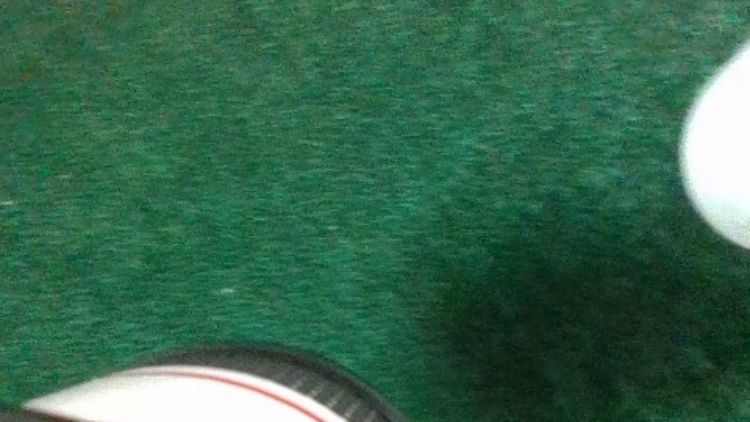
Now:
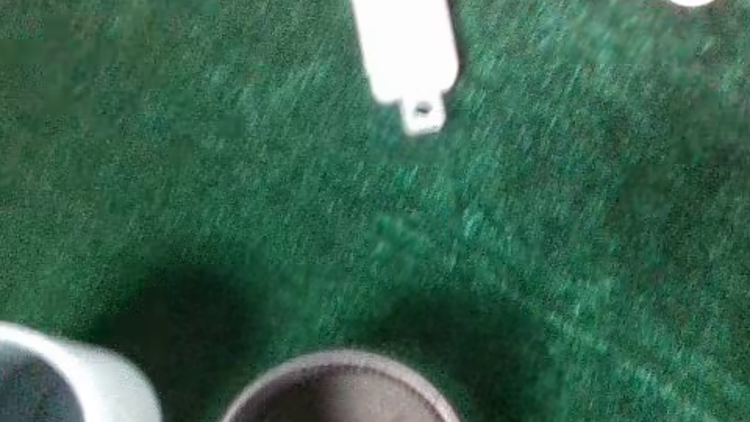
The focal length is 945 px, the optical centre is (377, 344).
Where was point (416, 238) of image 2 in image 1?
out of view
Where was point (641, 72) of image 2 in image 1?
out of view
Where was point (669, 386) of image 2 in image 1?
out of view
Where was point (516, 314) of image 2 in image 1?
out of view
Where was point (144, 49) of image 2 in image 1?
out of view
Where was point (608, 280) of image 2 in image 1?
out of view
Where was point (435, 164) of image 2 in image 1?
out of view
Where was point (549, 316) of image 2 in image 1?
out of view
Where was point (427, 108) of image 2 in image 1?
out of view
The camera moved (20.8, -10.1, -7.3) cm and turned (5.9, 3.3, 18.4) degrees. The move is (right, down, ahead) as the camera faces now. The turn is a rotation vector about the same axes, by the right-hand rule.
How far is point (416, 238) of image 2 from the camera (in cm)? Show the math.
Same point in image 1: out of view, so can't triangulate
Depth by eye ≈ 40.3 cm
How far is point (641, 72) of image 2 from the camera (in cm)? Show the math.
Same point in image 1: out of view, so can't triangulate
Depth by eye ≈ 40.6 cm
